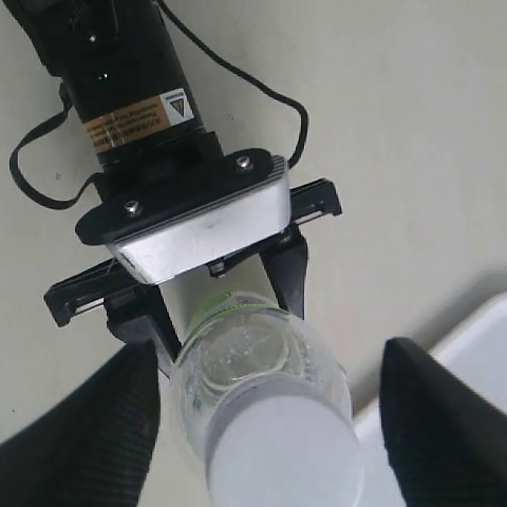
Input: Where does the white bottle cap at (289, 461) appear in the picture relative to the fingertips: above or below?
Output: below
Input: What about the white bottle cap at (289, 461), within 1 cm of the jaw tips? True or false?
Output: false
